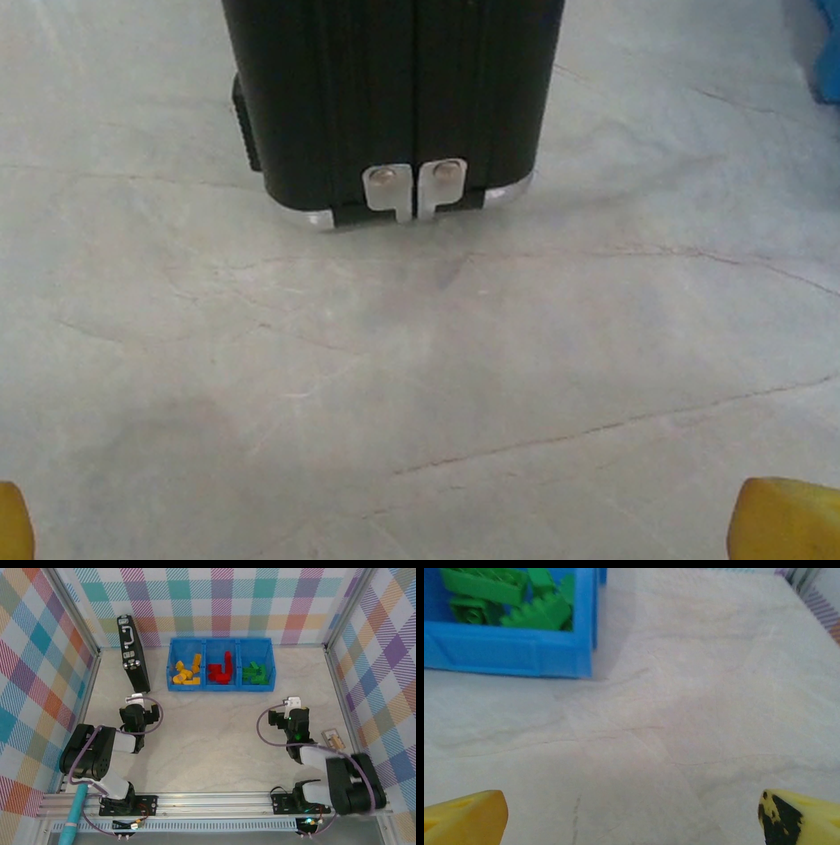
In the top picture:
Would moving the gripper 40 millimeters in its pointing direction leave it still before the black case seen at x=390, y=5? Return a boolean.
true

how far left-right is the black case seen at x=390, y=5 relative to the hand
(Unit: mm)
3 millimeters right

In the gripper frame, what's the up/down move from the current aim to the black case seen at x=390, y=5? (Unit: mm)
58 millimeters up

